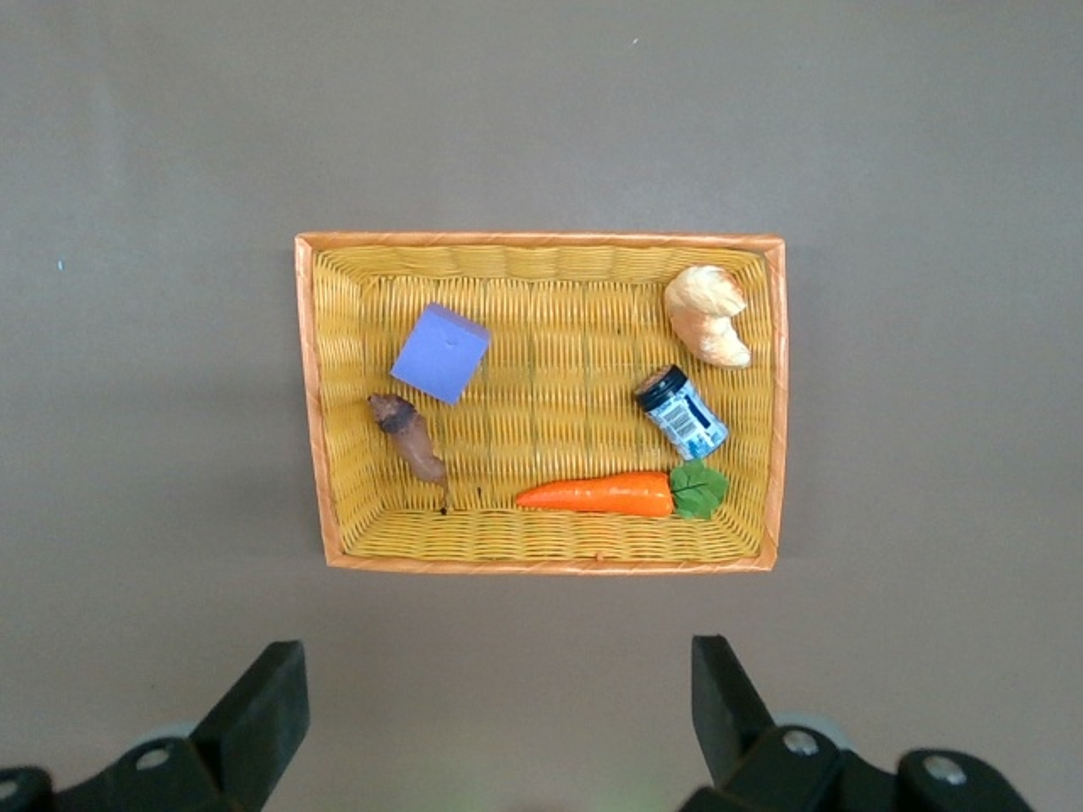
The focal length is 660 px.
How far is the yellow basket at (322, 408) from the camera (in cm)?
54.3
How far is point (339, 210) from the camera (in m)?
0.578
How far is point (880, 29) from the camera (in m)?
0.552
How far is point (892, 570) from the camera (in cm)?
63.4
